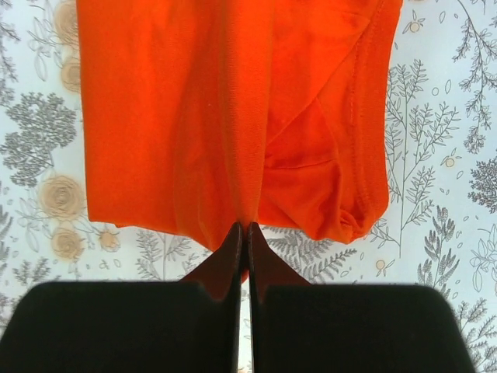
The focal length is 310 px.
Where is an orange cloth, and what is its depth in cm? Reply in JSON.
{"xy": [231, 110], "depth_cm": 16.8}
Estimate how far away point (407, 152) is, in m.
0.26
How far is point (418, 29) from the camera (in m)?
0.25
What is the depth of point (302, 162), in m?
0.25
